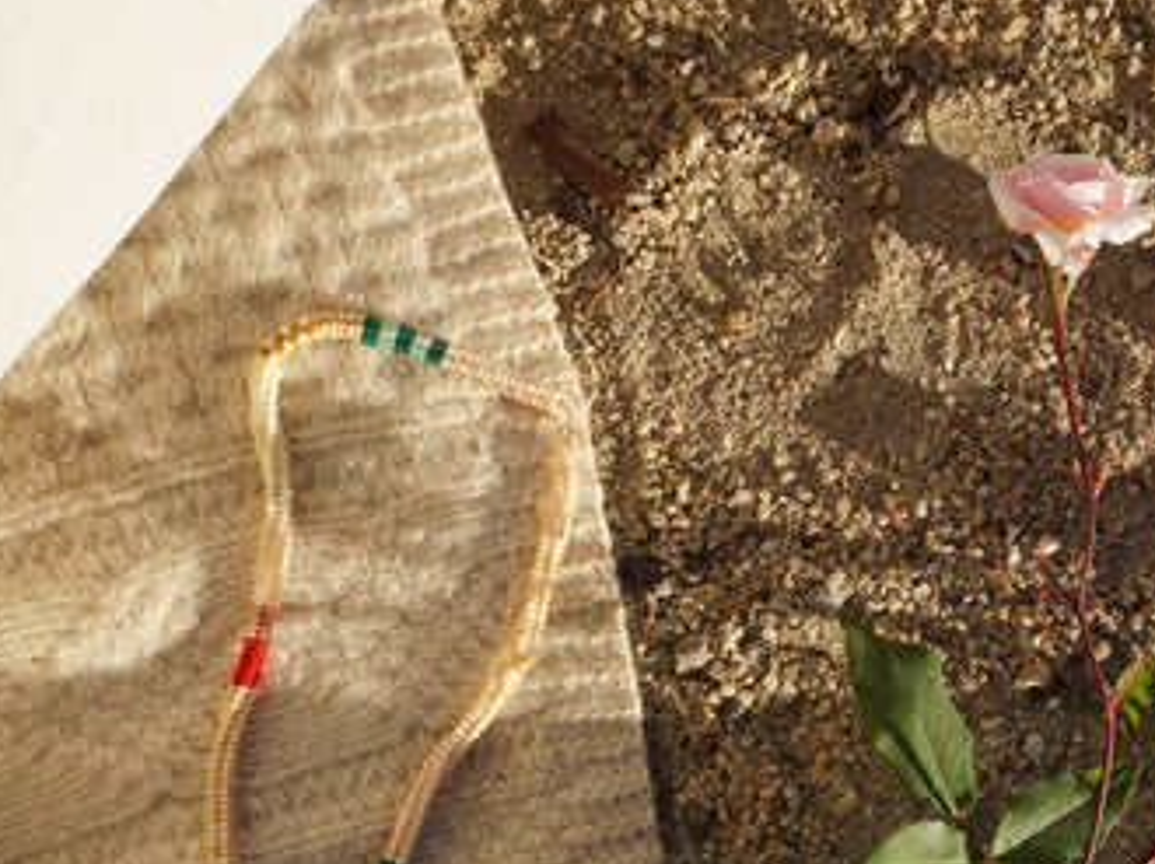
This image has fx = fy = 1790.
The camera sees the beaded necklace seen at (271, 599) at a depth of 0.489 meters.
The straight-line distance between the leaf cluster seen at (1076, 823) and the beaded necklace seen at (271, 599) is 0.223 meters.
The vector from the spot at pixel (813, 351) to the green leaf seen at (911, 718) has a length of 0.131 meters.
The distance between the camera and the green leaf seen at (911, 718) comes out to 0.442 meters.
